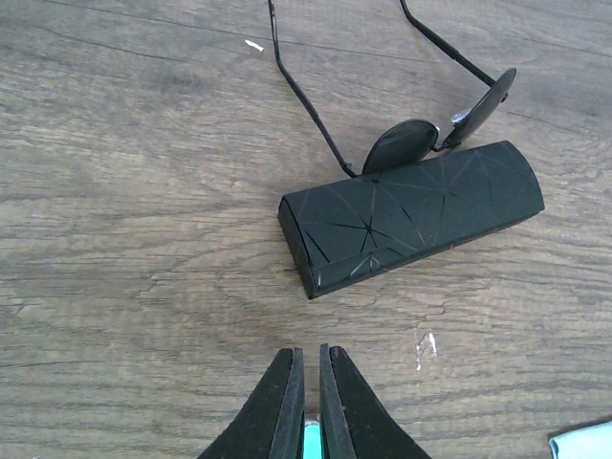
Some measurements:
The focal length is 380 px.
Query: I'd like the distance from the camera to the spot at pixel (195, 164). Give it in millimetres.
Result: 228 millimetres
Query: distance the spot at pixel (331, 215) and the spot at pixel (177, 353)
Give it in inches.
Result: 4.2 inches
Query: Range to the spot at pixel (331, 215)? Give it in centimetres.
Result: 19.5 centimetres
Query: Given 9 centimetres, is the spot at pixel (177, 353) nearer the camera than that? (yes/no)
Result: no
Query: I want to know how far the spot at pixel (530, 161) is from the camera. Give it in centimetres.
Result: 28.9 centimetres
